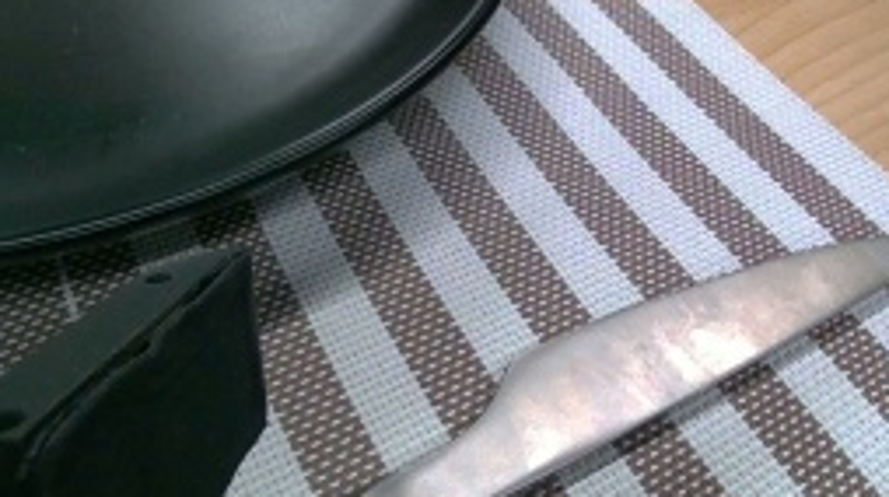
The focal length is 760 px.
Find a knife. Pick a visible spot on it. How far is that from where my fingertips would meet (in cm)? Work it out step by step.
Where the fingertips would meet: pixel (623, 280), depth ≈ 11.4 cm
Knife: pixel (589, 397), depth ≈ 12.7 cm
Ahead = object depth − fingertip depth = 12.7 − 11.4 = 1.3 cm
Right of the fingertips ≈ -0.4 cm
Down from the fingertips ≈ 2.0 cm
Straight-line distance = √(ahead² + right² + down²) = √(1.3² + (-0.4)² + 2.0²) = 2.4 cm
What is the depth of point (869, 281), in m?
0.150
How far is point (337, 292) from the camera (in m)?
0.141
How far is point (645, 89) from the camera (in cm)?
18.6
